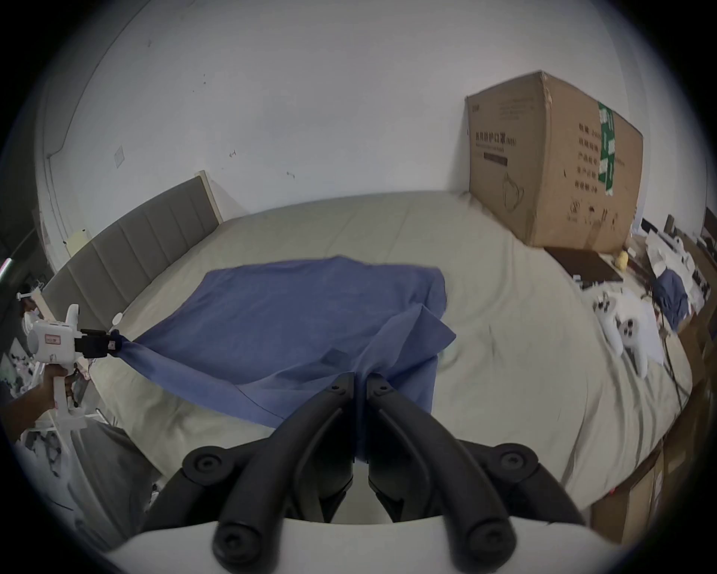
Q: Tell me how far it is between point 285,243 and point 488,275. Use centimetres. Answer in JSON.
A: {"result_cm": 58.7}
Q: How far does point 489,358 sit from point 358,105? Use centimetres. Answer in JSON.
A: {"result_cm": 108.8}
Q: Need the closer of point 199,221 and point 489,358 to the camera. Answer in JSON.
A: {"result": "point 489,358"}
